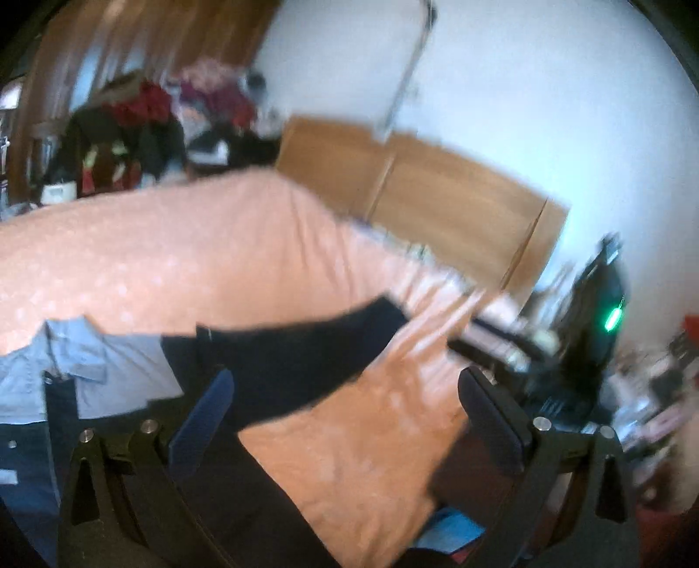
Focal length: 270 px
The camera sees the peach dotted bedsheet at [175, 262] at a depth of 0.583 meters.
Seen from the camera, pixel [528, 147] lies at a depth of 0.677 meters.
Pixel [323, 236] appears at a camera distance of 0.776 meters.
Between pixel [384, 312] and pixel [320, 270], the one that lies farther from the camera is pixel [320, 270].
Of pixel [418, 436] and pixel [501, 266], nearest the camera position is pixel [418, 436].
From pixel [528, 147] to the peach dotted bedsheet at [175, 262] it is 1.147 meters.
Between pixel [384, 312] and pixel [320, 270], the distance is 0.203 meters.
